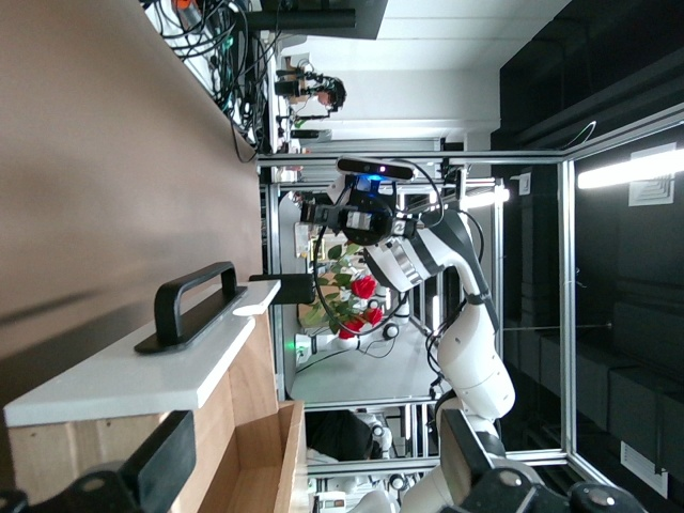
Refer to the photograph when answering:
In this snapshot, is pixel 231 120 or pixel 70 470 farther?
pixel 231 120

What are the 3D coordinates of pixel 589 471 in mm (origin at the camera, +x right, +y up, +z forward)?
(865, -748, 1457)

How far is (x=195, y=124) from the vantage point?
78.1 centimetres

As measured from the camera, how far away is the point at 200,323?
279 millimetres

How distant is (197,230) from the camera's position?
2.545 ft

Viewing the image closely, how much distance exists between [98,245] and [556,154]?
1524 millimetres

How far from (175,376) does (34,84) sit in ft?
1.016

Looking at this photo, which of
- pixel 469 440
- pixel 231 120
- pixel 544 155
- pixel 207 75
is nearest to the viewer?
pixel 469 440

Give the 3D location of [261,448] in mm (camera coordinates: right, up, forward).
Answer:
(-105, -233, 513)

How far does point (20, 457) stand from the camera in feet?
0.578

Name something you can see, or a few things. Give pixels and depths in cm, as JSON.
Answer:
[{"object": "panel", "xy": [140, 375], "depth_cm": 20.1}]

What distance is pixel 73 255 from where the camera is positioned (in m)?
0.391

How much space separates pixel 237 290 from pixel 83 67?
277mm

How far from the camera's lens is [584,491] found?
0.098 meters

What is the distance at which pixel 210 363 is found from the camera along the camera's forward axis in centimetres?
21.4

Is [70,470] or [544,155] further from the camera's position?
[544,155]

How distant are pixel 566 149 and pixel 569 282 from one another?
1.603 feet

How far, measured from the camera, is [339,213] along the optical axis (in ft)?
1.903
